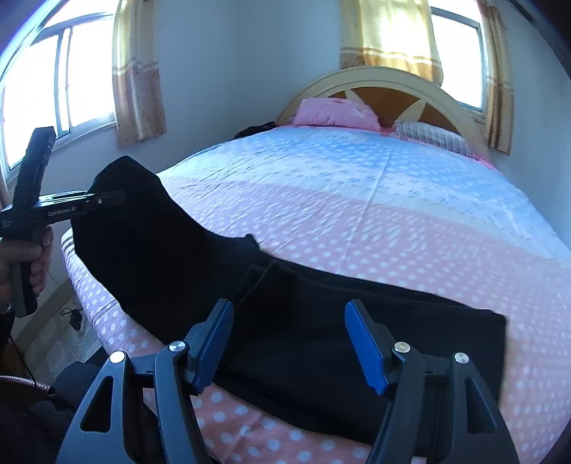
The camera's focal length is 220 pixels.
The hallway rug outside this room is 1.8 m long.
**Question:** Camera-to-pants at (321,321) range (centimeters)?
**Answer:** 17.9

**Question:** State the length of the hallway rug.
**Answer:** 1.8 m

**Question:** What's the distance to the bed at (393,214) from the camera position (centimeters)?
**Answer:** 35.9

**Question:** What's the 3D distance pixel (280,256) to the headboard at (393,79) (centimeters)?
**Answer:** 177.4

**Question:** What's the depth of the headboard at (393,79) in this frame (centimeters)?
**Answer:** 117.4

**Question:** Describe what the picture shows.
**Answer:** A gripper with blue-tipped jaws is in front of a bed with dark clothing spread on it, while another hand-held gripper at the left holds up part of the dark fabric.

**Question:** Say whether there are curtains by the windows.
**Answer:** Yes, there are.

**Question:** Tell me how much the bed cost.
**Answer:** The photo can't show what the bed cost.

